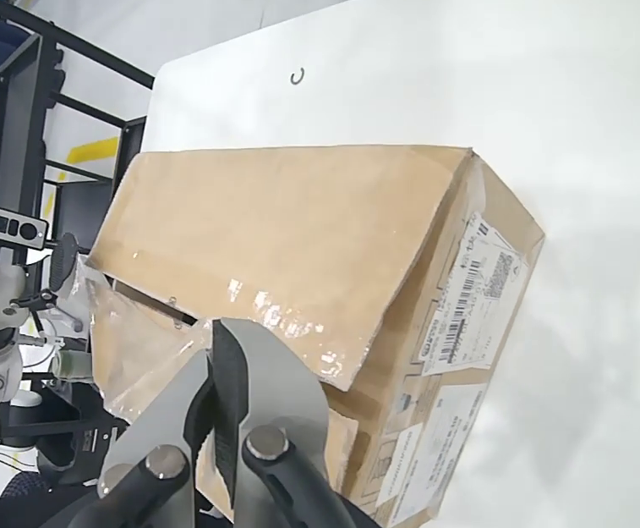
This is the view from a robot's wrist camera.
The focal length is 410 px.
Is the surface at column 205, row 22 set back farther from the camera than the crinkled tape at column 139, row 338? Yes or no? yes
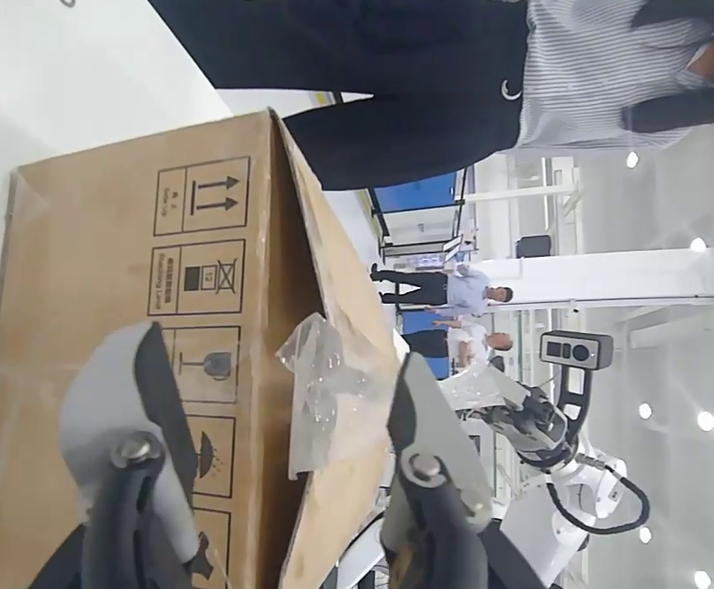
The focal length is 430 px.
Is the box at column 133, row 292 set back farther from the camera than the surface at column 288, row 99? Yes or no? no
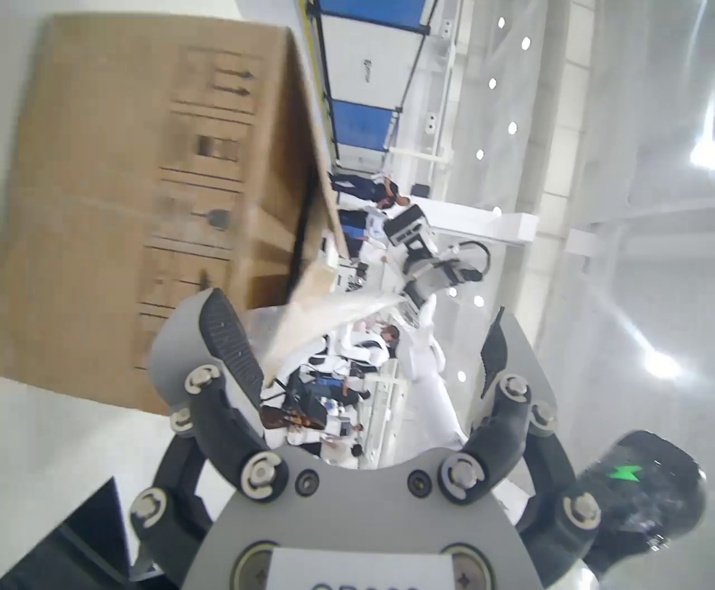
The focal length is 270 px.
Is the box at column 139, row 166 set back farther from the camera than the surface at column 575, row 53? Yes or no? no
